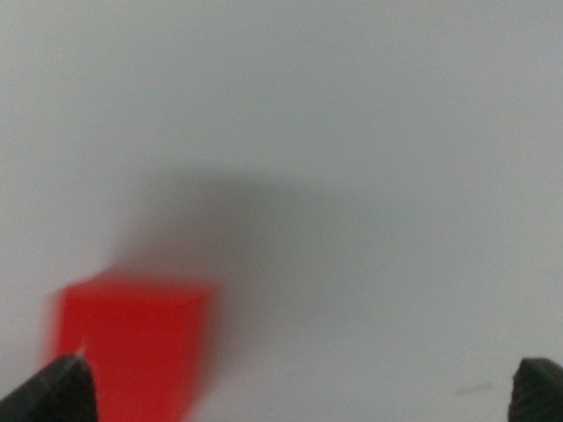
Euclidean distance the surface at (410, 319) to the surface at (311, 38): 13 cm
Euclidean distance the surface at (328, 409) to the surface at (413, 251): 8 cm
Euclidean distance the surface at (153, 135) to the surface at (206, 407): 12 cm
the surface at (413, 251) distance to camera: 30 cm
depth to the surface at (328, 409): 30 cm
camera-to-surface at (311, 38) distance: 30 cm
